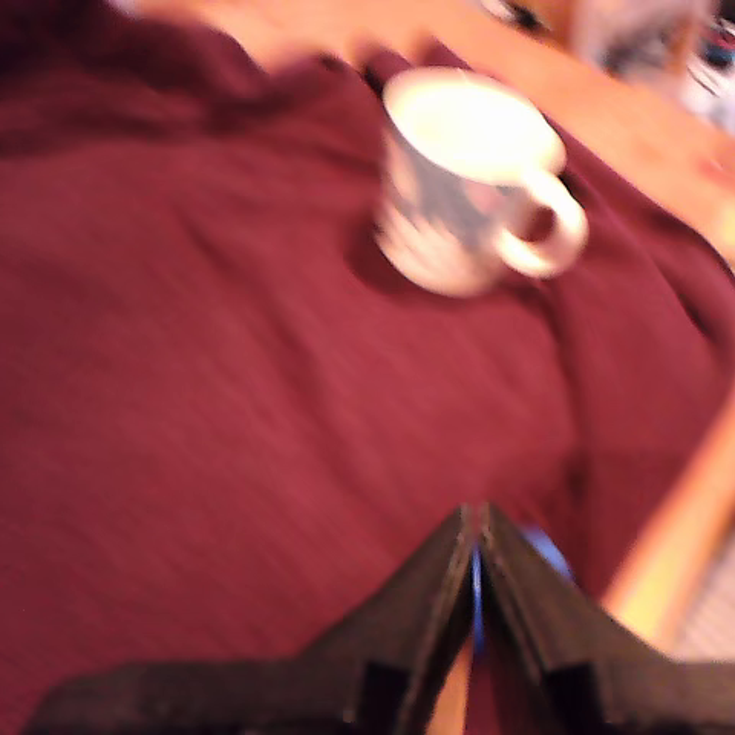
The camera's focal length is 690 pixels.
[request] I'd like the distance from the camera to the mug. [centimetres] Format: JSON
[reply] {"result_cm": 37.4}
[request] Would the mug go between two walls 20 centimetres apart? Format: JSON
[reply] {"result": true}
